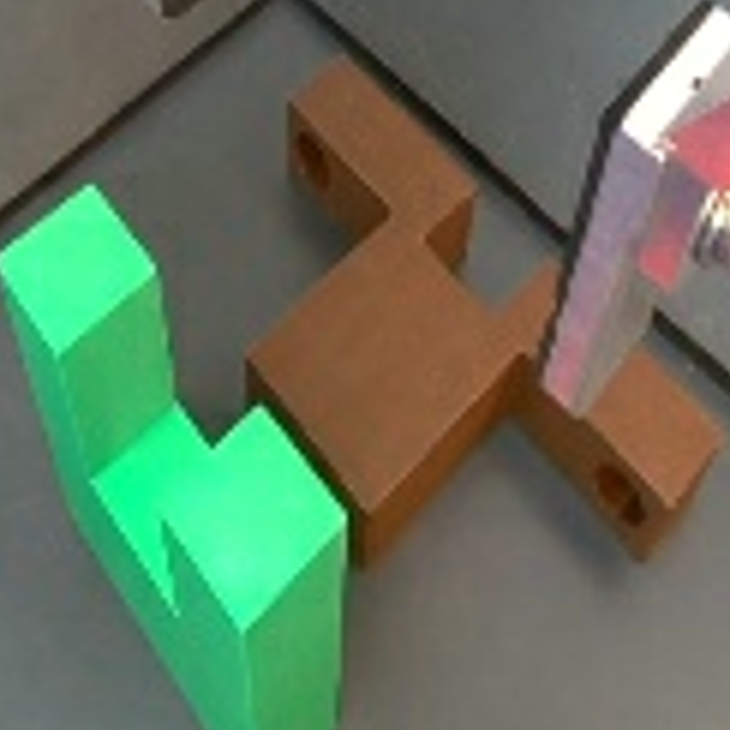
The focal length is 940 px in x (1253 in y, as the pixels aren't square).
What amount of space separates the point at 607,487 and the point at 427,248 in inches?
3.41

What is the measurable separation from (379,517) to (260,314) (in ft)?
0.291

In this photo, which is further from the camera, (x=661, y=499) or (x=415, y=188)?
(x=415, y=188)

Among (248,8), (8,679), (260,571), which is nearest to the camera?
(260,571)

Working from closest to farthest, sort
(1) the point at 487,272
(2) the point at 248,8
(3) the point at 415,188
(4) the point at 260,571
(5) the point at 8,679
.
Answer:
(4) the point at 260,571
(5) the point at 8,679
(3) the point at 415,188
(1) the point at 487,272
(2) the point at 248,8

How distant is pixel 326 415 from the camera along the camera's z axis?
0.296 m

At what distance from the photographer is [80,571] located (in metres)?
0.302

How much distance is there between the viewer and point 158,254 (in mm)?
361

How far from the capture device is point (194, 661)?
24.6 centimetres

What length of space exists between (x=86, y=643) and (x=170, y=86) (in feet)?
0.631

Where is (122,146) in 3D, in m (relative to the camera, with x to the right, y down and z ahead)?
(-0.102, -0.069, 0.385)

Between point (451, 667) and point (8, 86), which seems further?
point (8, 86)

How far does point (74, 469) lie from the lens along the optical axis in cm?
26.4

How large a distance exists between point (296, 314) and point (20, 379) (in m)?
0.104

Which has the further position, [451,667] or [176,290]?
[176,290]

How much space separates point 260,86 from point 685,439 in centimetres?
21.0

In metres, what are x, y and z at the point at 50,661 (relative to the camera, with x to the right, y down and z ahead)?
(-0.098, 0.069, 0.287)

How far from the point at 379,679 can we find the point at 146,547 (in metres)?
0.085

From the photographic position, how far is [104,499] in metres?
0.252

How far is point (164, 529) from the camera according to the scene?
0.668 ft

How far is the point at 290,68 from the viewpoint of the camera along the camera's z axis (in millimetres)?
410

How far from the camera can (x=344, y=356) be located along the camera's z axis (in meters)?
0.307

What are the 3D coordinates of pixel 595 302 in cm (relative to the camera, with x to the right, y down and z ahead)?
(3.0, -0.6, 12.5)
